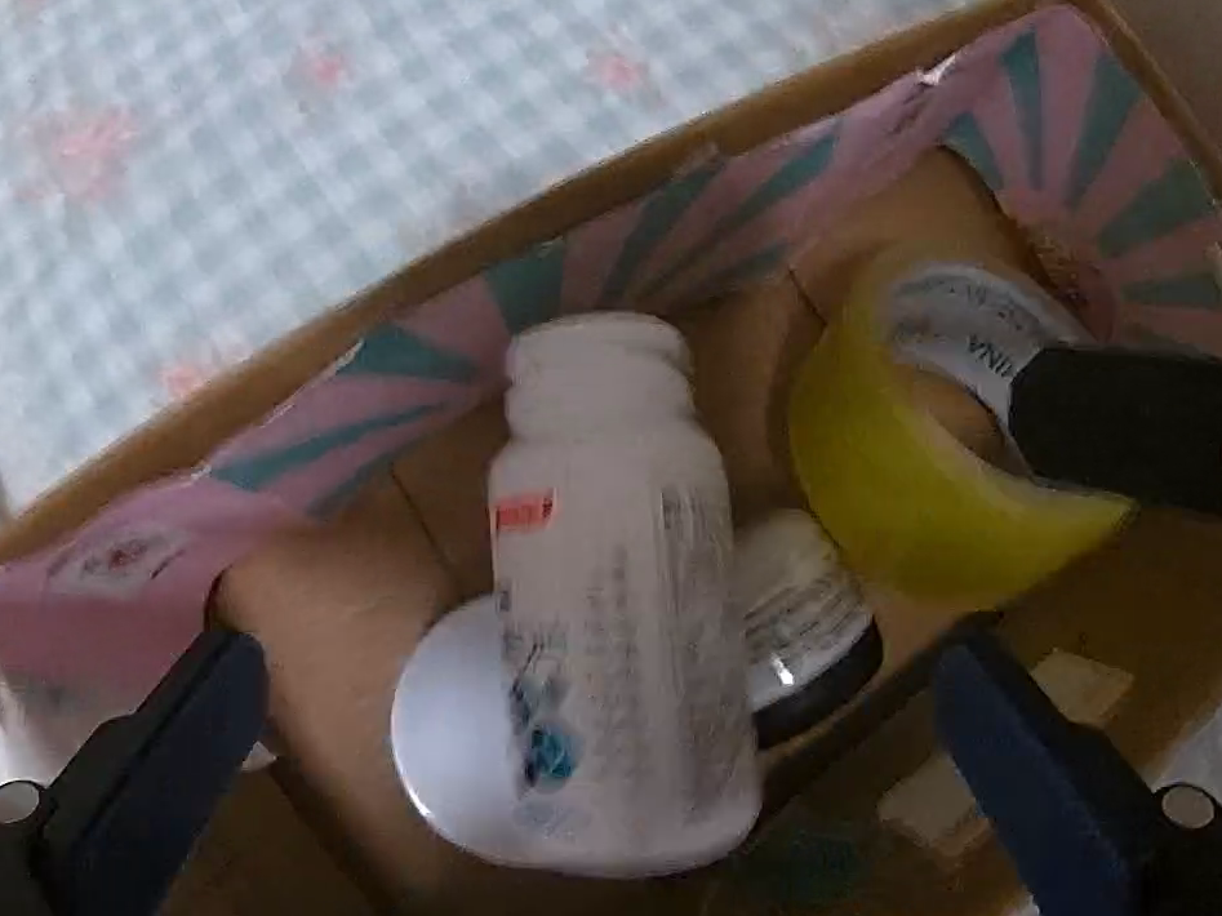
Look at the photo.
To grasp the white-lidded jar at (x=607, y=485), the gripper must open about 4.4 cm.
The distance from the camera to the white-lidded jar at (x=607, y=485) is 14.8 cm.
